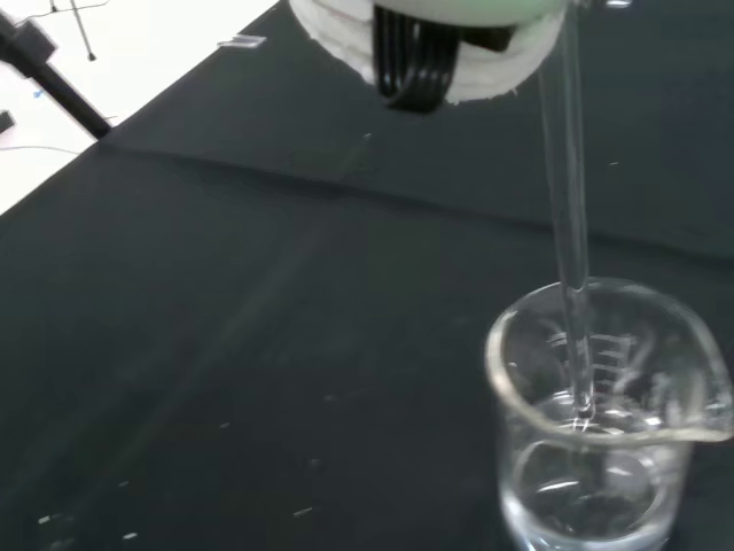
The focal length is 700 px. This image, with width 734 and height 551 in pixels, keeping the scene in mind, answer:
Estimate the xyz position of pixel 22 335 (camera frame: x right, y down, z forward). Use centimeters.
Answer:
(-20.8, 3.5, 42.3)

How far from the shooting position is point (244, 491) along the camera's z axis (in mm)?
319

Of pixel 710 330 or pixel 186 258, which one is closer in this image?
pixel 710 330

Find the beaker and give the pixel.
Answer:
(600, 412)

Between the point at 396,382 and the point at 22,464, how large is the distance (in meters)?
0.190

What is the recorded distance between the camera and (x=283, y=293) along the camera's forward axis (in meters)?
0.413

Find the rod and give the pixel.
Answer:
[570, 229]

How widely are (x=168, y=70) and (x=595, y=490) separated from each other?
2.518m

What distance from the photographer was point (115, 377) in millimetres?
385

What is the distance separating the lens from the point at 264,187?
19.57 inches

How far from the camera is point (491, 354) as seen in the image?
23.1 cm

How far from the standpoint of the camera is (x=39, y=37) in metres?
0.575

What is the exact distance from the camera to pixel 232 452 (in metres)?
0.336

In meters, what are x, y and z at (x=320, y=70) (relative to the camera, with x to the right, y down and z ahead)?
(-0.043, -0.181, 0.615)

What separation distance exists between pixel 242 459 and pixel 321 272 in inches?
5.09

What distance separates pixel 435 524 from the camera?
29.3 centimetres

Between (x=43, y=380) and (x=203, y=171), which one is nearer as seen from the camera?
(x=43, y=380)

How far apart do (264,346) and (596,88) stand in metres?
0.316

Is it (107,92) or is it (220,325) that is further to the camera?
(107,92)
